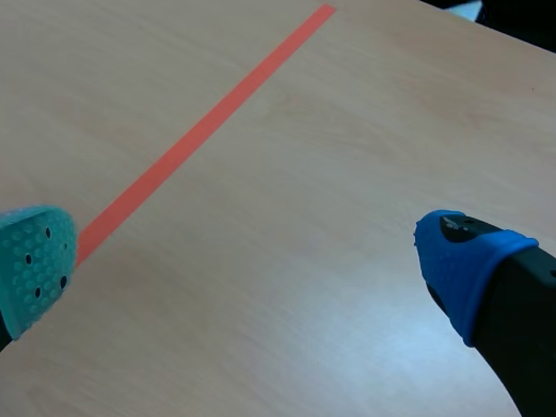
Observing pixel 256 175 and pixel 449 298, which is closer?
pixel 449 298

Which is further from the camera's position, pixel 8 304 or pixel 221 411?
pixel 221 411

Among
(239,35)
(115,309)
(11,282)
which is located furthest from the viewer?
(239,35)

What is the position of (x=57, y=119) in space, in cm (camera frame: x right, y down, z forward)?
(-20.9, -8.4, 39.7)

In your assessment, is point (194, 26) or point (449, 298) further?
point (194, 26)

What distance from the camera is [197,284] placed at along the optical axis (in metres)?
0.319

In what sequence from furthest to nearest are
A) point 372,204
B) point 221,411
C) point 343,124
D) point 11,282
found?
point 343,124, point 372,204, point 221,411, point 11,282

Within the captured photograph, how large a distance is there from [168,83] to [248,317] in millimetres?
265

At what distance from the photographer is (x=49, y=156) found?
0.373 m

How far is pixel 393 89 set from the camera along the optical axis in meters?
0.469

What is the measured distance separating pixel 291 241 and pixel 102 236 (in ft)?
0.498

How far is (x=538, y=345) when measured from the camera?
73 millimetres

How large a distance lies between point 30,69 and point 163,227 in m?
0.243

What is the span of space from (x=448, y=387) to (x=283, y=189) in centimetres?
20.5

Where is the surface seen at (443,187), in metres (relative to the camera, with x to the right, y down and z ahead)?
(0.158, -0.020, 0.396)

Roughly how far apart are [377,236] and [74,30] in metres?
0.405

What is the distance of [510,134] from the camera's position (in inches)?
17.51

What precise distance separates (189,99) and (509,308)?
39.7cm

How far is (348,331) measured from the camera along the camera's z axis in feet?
1.014

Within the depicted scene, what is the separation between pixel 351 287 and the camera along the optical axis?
12.97 inches

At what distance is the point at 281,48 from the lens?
49.2cm

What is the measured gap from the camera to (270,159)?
1.296 ft

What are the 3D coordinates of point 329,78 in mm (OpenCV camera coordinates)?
(58, -146, 470)
